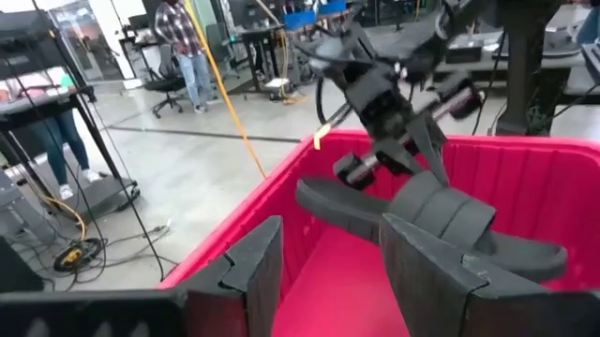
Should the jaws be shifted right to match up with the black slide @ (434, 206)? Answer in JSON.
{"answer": true}
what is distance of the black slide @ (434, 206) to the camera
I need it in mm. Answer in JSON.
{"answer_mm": 265}
